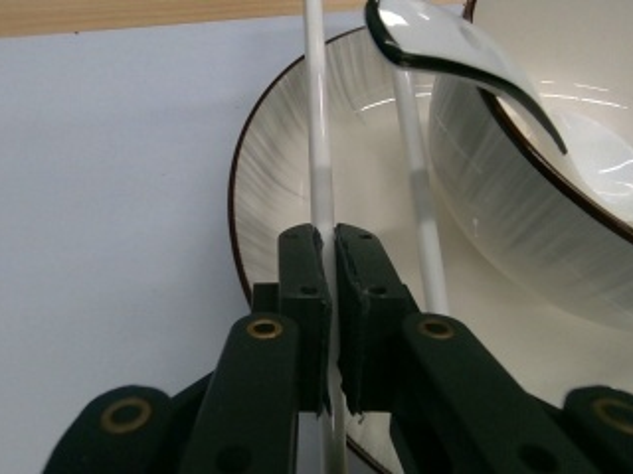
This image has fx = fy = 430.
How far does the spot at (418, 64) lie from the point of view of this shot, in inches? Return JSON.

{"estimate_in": 3.0}

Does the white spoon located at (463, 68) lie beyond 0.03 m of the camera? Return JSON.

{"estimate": true}

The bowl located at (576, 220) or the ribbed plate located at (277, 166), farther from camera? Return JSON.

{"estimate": "ribbed plate"}

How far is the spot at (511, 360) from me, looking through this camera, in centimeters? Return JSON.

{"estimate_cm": 13.6}

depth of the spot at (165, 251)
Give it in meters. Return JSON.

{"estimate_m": 0.145}

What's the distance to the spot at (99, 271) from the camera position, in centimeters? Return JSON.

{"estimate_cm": 13.8}

